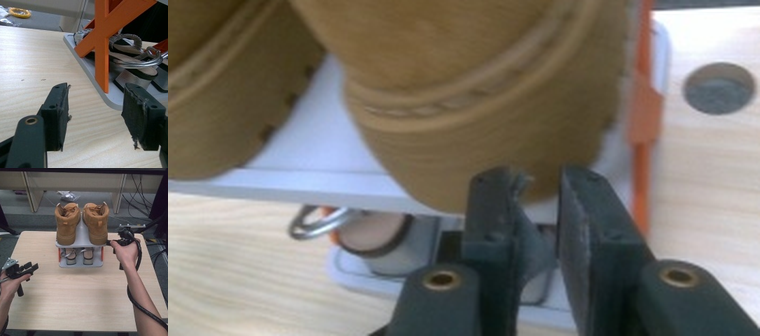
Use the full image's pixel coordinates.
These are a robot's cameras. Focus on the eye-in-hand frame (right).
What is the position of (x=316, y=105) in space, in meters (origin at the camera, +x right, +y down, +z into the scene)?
(-0.070, -0.030, 0.226)

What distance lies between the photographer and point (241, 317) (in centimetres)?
40.6

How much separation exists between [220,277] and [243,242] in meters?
0.036

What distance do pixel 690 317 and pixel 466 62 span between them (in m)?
0.087

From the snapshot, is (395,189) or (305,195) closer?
(395,189)

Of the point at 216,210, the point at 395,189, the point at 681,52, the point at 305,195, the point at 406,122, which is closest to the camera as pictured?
the point at 406,122

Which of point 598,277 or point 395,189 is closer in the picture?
point 598,277

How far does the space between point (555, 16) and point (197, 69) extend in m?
0.145

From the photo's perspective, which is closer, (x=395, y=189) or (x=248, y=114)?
(x=395, y=189)

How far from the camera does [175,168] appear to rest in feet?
0.689

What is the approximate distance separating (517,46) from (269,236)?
0.389m

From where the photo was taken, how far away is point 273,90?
0.218 meters

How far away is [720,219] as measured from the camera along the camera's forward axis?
0.285 m

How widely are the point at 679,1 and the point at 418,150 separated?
131.0cm

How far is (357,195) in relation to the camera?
7.06 inches

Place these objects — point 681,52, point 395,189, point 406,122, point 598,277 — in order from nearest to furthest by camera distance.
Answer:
point 598,277 < point 406,122 < point 395,189 < point 681,52

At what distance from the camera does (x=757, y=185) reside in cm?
28.6

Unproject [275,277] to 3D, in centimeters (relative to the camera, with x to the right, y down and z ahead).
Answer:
(-16.3, 9.5, 41.4)

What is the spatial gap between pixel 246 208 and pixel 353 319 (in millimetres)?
195

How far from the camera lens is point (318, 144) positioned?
0.684ft

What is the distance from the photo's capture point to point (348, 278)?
14.57 inches

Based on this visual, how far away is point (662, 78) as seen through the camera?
34.7 cm

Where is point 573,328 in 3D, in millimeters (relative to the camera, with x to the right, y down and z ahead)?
(70, 102, 290)
